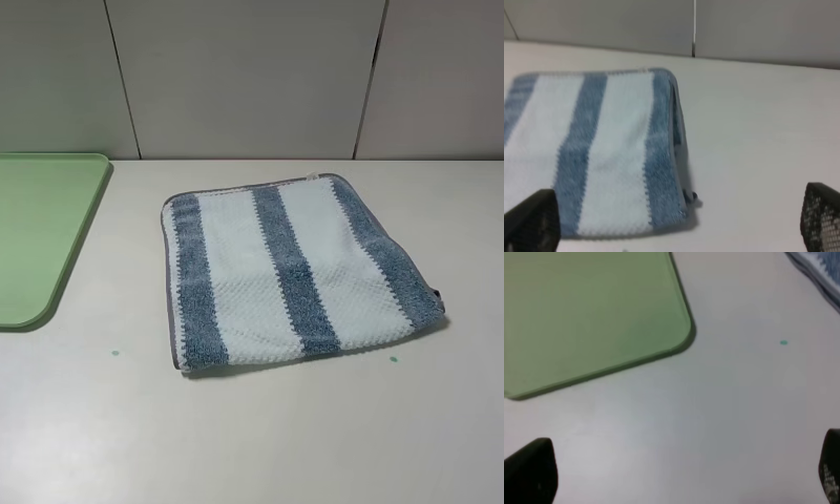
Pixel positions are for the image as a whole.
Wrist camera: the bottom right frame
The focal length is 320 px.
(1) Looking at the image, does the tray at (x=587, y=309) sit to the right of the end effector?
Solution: Nope
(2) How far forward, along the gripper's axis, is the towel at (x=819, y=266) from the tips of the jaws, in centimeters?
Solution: About 30.7 centimeters
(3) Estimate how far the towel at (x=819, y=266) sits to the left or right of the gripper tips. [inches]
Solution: Right by 6.8 inches
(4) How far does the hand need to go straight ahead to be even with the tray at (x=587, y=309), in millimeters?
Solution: About 313 millimeters
